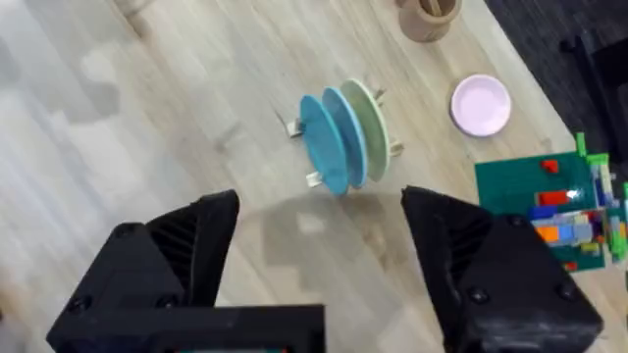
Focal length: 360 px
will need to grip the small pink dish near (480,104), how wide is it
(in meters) about 0.08 m
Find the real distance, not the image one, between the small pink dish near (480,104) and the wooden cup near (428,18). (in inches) about 5 in
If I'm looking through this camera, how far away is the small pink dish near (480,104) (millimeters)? about 468 mm
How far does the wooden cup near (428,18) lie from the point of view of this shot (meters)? about 0.41 m
